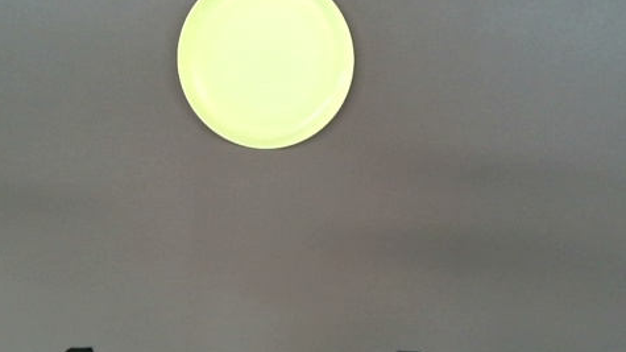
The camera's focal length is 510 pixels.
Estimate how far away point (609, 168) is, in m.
0.580
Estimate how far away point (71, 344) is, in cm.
65.5
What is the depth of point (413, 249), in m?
0.612
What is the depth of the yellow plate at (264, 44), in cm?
54.2
